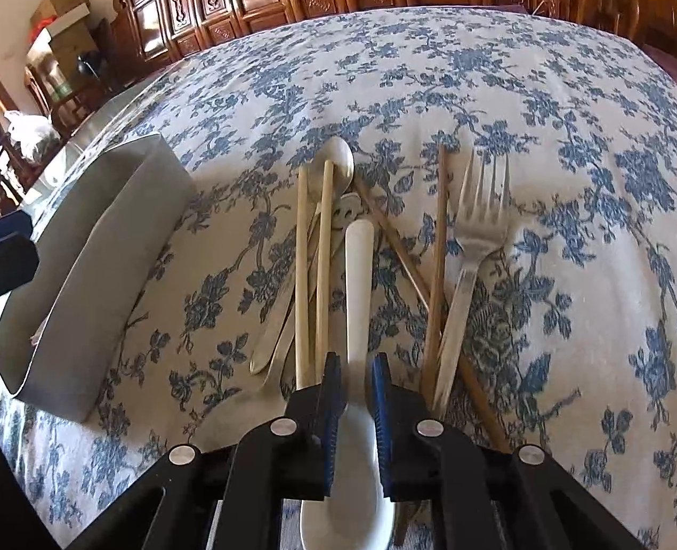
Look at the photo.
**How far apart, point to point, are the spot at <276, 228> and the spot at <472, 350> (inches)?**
4.9 inches

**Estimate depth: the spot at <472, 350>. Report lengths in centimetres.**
12.3 centimetres

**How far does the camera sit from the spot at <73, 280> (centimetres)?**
14.0 centimetres

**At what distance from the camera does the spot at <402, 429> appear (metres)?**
0.078 metres

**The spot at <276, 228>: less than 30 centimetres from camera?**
Yes

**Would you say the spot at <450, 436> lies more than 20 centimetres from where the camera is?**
No

